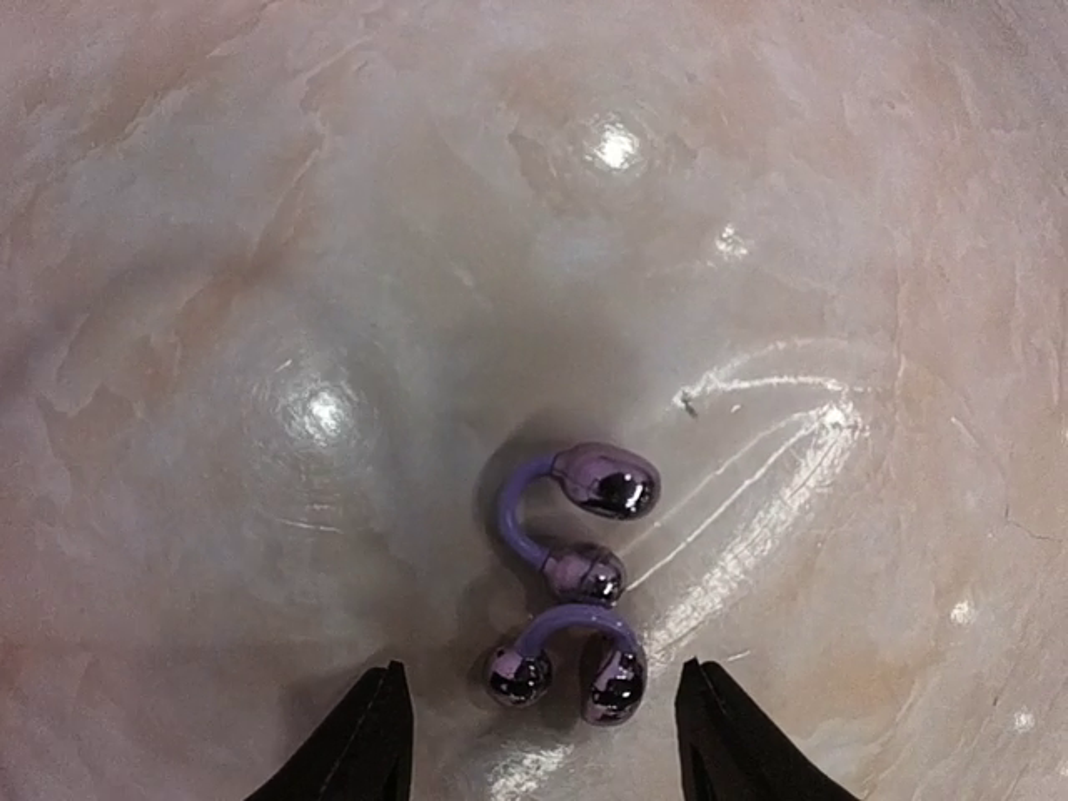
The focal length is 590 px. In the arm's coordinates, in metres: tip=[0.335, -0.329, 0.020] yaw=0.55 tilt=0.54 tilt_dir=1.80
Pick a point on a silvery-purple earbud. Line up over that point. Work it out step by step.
Silvery-purple earbud: pixel (521, 668)
Spot straight below the gripper: (538, 681)
Error right in the image ≈ -0.003 m
Error up in the image ≈ 0.003 m
Image right, in the arm's axes = (cos(yaw), sin(yaw)) = (cos(0.55), sin(0.55)) = (0.853, 0.523)
Image up, in the arm's axes = (-sin(yaw), cos(yaw)) = (-0.523, 0.853)
Move = error right × image right + error up × image up = -0.003 × (0.853, 0.523) + 0.003 × (-0.523, 0.853) = (-0.004, 0.001) m
Target = tip + move = (0.335, -0.329) + (-0.004, 0.001) = (0.331, -0.328) m
Length of the move = √((-0.004)² + 0.001²) = 0.004 m
Already lined up (within 0.02 m)? 0.004 < 0.02, so yes
